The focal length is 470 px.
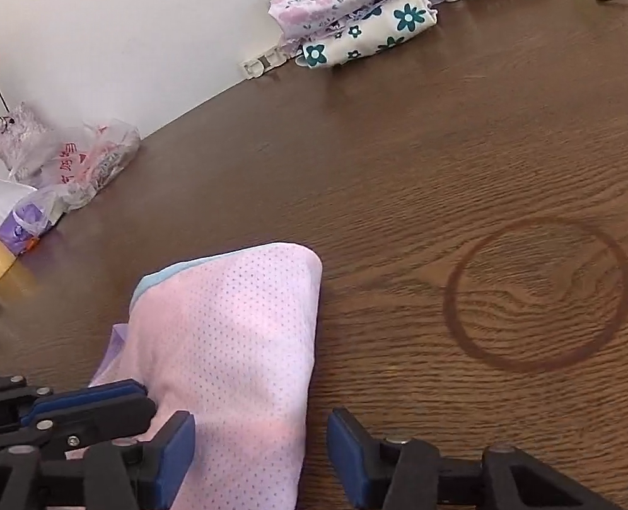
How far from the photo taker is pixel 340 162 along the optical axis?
33.0 centimetres

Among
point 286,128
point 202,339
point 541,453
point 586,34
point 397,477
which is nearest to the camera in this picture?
point 397,477

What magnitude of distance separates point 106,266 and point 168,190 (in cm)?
11.7

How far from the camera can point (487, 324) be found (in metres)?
0.17

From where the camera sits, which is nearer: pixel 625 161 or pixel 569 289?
pixel 569 289

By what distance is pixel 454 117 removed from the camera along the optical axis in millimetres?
297

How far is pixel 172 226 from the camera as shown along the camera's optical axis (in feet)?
1.36

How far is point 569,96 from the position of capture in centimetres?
24.8

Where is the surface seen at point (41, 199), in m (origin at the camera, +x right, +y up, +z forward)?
(-0.476, 0.110, 0.734)

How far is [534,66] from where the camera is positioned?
296 millimetres

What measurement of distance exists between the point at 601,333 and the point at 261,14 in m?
0.70

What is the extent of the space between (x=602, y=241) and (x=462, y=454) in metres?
0.10

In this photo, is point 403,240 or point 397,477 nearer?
point 397,477

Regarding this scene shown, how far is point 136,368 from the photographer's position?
0.21 m

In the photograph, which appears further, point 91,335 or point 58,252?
point 58,252

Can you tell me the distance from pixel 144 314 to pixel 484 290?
0.15 metres

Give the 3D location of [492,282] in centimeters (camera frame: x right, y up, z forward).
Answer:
(7.2, -1.0, 18.1)

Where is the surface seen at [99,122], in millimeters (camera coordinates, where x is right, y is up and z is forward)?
(-436, 286, 883)

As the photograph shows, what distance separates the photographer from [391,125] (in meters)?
0.33

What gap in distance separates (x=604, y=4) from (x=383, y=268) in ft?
1.14

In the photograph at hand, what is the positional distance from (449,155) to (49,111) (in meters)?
0.94

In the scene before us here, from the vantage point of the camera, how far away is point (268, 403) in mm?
150

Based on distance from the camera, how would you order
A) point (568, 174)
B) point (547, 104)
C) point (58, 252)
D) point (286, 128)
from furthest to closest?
point (58, 252)
point (286, 128)
point (547, 104)
point (568, 174)
